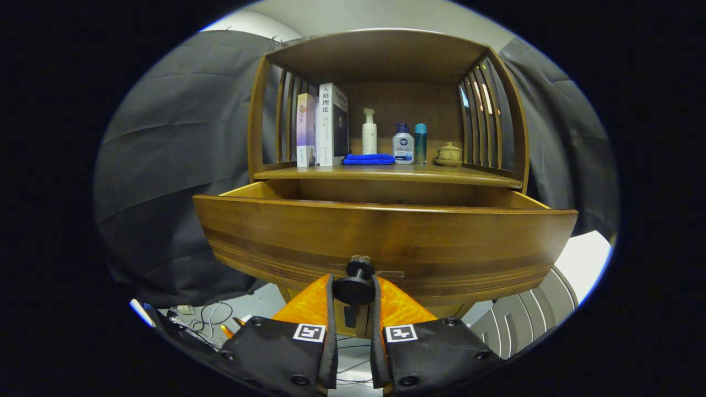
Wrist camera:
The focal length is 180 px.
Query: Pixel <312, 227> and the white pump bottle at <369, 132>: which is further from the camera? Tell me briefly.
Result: the white pump bottle at <369, 132>
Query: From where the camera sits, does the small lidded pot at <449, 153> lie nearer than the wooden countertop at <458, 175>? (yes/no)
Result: no
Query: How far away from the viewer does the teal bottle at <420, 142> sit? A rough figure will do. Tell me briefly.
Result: Maybe 47 cm.
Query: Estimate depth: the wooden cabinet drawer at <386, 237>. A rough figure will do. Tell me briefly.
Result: Looks like 16 cm.
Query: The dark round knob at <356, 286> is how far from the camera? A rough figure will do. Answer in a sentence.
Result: The dark round knob at <356, 286> sits about 13 cm away.
